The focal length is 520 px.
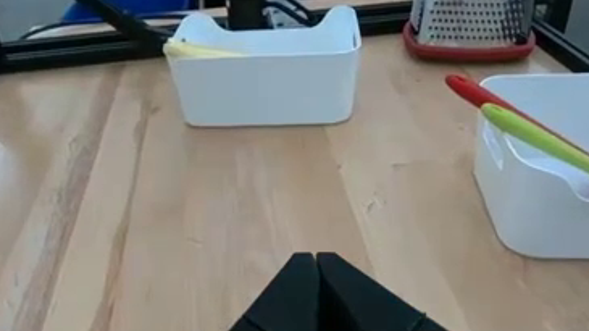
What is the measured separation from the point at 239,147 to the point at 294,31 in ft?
0.566

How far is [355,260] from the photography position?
1.265ft

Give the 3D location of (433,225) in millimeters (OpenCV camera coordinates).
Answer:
(108, 47, 415)

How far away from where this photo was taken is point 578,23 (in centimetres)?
294.4

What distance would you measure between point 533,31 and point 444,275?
0.456 meters

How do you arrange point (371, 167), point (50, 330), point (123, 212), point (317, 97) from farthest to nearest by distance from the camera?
point (317, 97) > point (371, 167) > point (123, 212) > point (50, 330)

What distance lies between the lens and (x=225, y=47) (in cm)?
59.3

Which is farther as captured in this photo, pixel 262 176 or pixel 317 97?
pixel 317 97

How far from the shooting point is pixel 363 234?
1.341 feet

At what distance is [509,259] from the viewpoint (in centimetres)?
38.3

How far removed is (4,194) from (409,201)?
0.367 metres

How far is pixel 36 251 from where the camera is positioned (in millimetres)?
403

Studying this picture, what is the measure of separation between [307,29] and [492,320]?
38.8 cm

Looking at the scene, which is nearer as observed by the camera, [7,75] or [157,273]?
[157,273]

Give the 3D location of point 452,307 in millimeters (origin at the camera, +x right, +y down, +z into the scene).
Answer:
(104, 94, 348)

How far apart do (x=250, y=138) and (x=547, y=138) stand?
27.4cm

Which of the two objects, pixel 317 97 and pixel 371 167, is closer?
pixel 371 167

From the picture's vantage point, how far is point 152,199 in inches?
17.92

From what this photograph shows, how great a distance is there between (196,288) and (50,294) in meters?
0.107

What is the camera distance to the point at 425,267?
379 millimetres

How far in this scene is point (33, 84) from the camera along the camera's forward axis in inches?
26.32

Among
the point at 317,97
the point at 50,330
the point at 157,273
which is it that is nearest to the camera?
the point at 50,330

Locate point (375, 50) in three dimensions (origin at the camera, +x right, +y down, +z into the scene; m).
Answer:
(0.104, -0.150, 0.702)
